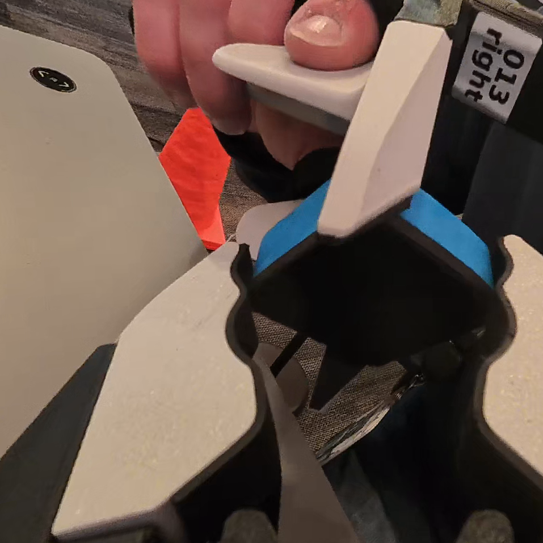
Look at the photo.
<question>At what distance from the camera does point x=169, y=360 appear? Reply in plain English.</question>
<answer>About 9.0 cm.</answer>
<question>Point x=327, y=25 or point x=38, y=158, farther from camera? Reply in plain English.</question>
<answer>Point x=38, y=158, I'd say.</answer>
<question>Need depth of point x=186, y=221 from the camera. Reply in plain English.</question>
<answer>Approximately 41.7 cm.</answer>
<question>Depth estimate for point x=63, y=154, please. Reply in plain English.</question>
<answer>40.7 cm from the camera.</answer>
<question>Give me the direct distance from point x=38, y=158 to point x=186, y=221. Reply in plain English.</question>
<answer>Approximately 11.1 cm.</answer>
